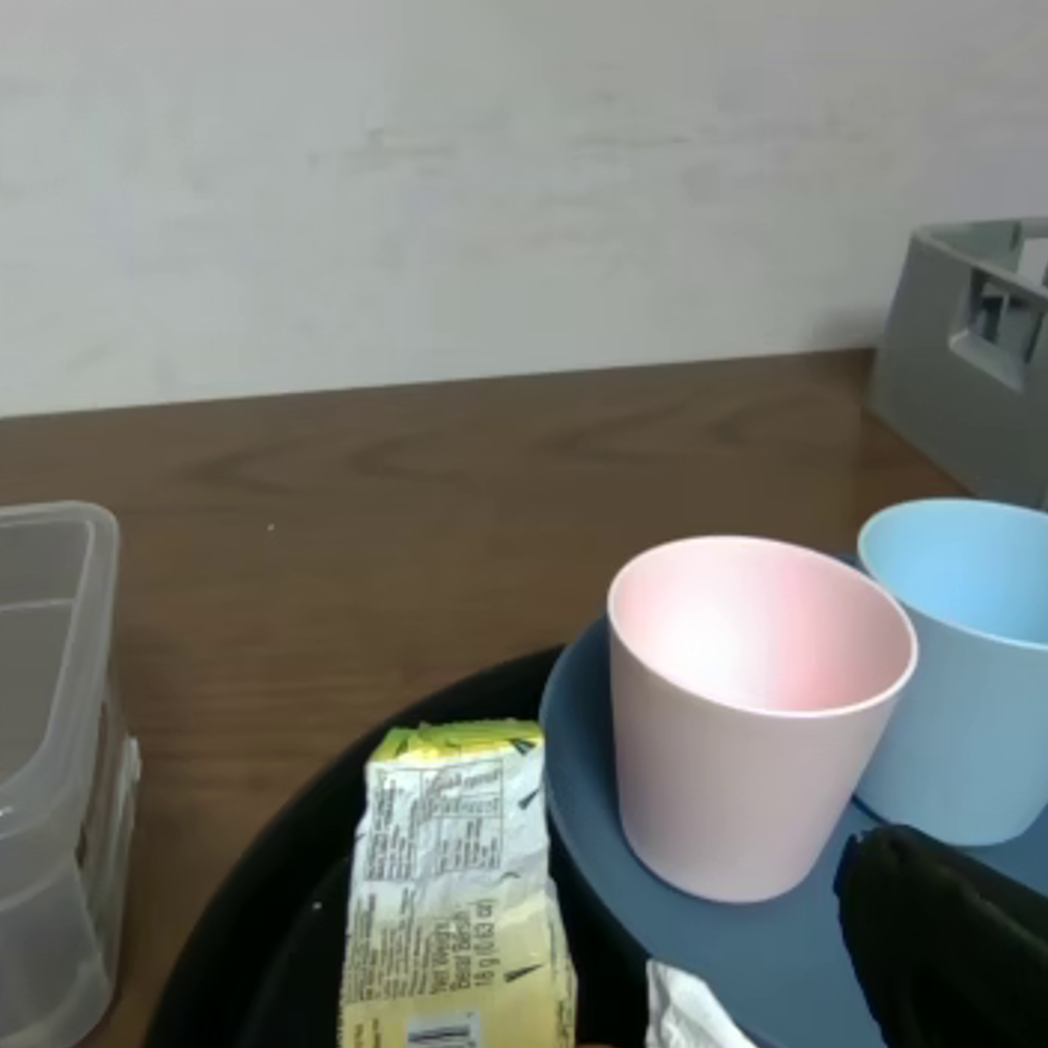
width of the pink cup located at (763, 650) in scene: 6.4 centimeters.
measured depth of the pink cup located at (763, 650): 28.5 centimeters.
